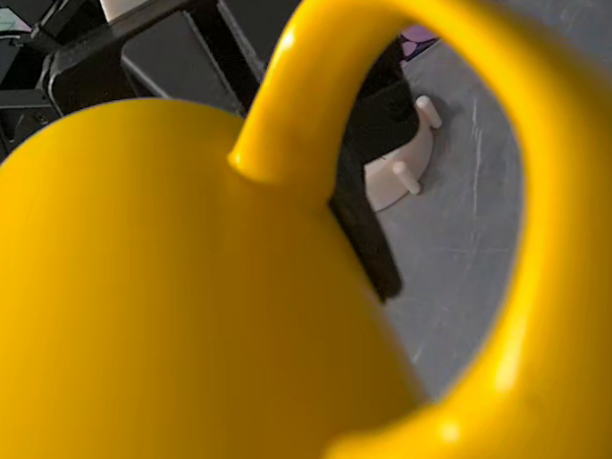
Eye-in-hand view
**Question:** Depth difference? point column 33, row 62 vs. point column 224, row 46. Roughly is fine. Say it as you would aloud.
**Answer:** four inches

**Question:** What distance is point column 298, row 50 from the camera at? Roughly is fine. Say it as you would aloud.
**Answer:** three inches

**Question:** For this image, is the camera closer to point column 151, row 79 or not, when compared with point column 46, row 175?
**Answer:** nope

